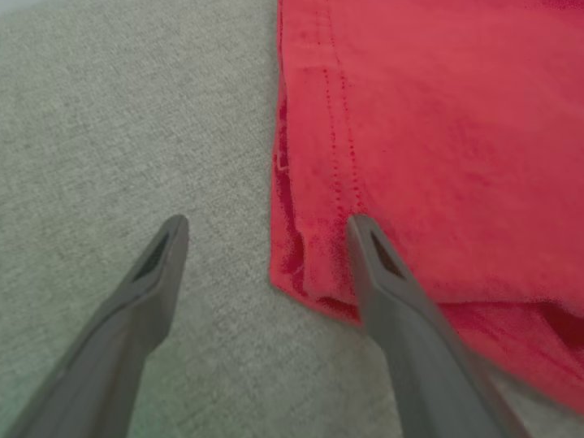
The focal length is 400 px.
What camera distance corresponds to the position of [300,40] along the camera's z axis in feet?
0.517

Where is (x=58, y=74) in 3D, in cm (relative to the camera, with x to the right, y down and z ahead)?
(-8.7, -5.4, 13.7)

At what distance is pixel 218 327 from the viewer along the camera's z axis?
0.099m

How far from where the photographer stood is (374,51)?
16.1 cm

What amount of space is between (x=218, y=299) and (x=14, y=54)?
0.129 m

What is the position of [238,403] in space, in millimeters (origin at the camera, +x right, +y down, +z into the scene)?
(-13, 44, 92)

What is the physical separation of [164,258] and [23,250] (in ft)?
0.149

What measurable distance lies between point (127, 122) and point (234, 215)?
51 millimetres

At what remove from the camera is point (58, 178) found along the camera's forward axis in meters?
0.113

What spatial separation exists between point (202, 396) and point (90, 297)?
38 millimetres

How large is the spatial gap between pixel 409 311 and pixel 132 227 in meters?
0.076

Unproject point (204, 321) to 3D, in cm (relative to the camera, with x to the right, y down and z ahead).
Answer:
(-2.3, 2.6, 10.0)

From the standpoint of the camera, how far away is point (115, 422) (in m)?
0.063

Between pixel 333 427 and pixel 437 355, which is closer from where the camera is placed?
pixel 437 355

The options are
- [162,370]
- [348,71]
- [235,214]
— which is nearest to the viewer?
[162,370]

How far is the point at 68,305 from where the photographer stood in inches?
3.76

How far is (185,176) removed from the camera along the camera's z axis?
0.119 meters

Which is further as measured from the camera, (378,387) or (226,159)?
(226,159)

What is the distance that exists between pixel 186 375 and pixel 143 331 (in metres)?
0.023

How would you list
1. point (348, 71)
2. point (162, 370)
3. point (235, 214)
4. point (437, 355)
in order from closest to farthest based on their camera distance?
point (437, 355) → point (162, 370) → point (235, 214) → point (348, 71)

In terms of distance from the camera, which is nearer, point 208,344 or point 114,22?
point 208,344

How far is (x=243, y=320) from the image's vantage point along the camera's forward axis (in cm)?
10.1

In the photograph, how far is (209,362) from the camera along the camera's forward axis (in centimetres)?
9.5
